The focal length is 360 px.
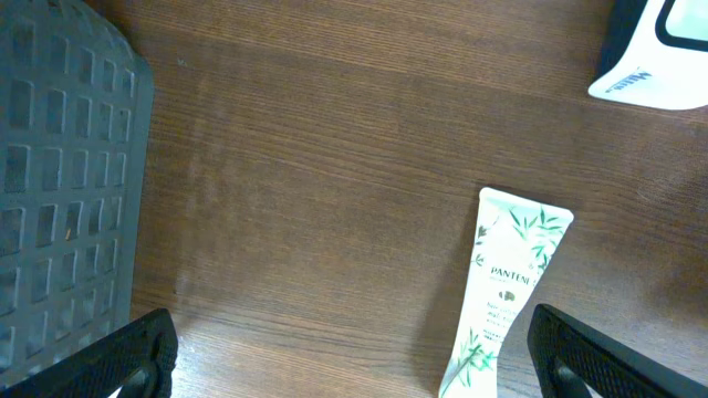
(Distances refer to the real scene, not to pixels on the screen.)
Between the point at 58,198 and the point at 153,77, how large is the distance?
0.513 feet

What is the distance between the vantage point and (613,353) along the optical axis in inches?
2.69

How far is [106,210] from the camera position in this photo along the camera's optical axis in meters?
0.297

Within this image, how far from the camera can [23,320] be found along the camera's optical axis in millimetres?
223

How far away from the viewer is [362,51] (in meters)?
0.326

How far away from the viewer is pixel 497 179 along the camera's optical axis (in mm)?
321

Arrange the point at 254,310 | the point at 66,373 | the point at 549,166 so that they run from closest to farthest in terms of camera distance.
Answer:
the point at 66,373 → the point at 549,166 → the point at 254,310

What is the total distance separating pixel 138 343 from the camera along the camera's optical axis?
0.269 ft

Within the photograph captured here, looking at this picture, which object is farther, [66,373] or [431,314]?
[431,314]

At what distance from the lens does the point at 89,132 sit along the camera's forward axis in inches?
10.31

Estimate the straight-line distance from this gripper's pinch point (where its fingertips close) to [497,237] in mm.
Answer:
235

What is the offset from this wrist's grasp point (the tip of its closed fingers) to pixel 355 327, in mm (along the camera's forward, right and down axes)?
(244, 1, 87)

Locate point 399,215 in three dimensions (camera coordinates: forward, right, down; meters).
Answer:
(0.330, 0.041, 0.014)

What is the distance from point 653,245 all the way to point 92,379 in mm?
397

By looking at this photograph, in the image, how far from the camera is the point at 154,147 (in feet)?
1.138

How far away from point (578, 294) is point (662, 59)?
0.198m

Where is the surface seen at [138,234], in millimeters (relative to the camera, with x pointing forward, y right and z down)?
(353, -214, 34)

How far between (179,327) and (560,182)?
0.385 m

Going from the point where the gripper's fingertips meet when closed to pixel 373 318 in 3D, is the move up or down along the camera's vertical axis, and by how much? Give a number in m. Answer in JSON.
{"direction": "down", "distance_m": 0.078}

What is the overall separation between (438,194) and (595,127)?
14.8 cm

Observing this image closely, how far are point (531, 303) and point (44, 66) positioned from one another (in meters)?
0.405

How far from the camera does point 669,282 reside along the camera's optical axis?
0.313 m

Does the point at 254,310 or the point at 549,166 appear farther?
the point at 254,310

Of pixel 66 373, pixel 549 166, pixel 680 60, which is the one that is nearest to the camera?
pixel 66 373

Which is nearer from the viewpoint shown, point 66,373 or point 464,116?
point 66,373

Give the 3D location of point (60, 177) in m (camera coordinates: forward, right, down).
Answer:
(0.239, -0.199, -0.015)

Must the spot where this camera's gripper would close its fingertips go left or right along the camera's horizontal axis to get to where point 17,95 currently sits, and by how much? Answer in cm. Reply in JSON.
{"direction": "left", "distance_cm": 18.9}
